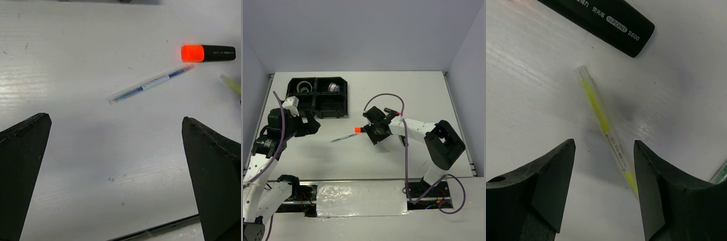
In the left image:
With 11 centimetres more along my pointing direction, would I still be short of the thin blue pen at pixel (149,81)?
Yes.
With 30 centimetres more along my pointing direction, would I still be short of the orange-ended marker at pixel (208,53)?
No.
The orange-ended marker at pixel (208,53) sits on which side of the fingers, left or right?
right
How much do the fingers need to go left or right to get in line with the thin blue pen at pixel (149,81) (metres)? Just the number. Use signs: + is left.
-0.043
